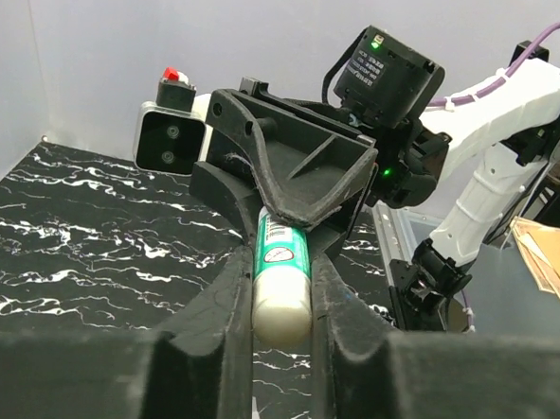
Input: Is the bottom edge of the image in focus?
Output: No, the dark gripper parts along the bottom edge are blurry.
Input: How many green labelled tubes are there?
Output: There is one green labelled tube.
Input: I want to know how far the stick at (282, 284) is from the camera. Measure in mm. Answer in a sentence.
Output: The depth is 118 mm.
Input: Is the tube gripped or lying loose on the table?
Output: The tube is gripped by the robot's jaws.
